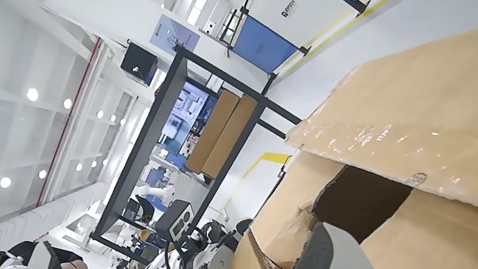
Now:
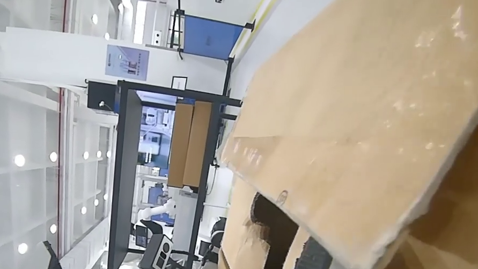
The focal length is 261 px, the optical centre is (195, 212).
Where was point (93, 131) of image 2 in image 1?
[115, 94]
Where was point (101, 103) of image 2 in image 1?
[135, 68]
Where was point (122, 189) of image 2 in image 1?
[139, 156]
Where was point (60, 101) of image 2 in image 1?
[94, 51]
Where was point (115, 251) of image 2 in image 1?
[110, 213]
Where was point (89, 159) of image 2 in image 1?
[102, 119]
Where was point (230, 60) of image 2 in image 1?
[272, 76]
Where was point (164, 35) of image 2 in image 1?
[217, 28]
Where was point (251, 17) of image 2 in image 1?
[308, 43]
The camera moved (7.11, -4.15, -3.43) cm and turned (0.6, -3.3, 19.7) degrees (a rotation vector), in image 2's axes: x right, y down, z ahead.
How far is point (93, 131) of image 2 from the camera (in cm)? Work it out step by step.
Same point in image 1: (115, 94)
Lens distortion: small
Without the rotation = (115, 94) rotated by (-0.6, 3.3, -19.7) degrees = (98, 130)
Disparity in x = 98 − 93 = 5 px, too small to triangulate
Estimated depth ≈ 580.9 cm
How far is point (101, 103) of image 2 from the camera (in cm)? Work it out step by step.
Same point in image 1: (135, 68)
Lens distortion: small
Without the rotation = (135, 68) rotated by (-0.6, 3.3, -19.7) degrees = (107, 99)
Disparity in x = 107 − 101 = 6 px, too small to triangulate
Estimated depth ≈ 415.0 cm
